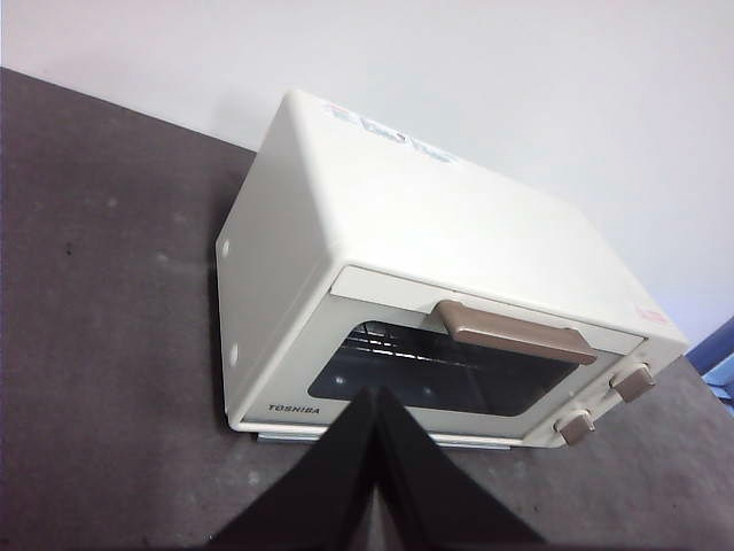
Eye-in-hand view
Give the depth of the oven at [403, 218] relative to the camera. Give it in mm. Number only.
349
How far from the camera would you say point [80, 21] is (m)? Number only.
0.584
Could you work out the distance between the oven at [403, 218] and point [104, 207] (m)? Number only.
0.335
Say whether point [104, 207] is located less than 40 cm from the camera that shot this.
no
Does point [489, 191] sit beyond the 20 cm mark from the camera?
yes
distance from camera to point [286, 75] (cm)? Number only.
67.7
